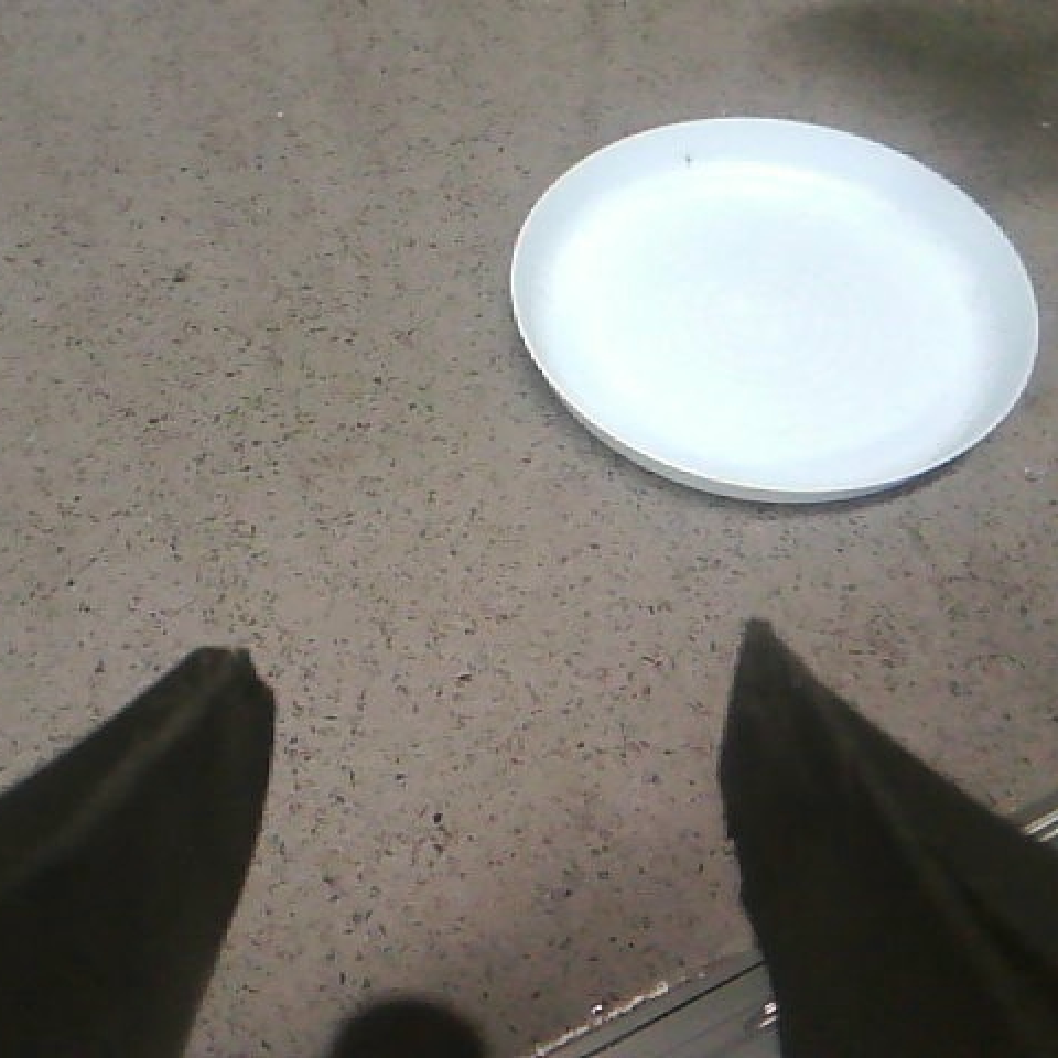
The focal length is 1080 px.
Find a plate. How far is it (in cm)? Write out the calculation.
Pixel: (776, 309)
Endpoints: (514, 310), (1037, 310)
Size in the image = 1037 - 514 = 523 px
Real size ~ 18.1 cm
Distance from the camera = focal length * real size / size in the image = 1080 * 18.1 / 523 = 37.4 cm
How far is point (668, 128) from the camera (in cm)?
43.9
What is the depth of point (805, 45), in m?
0.496
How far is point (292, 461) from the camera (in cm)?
36.4
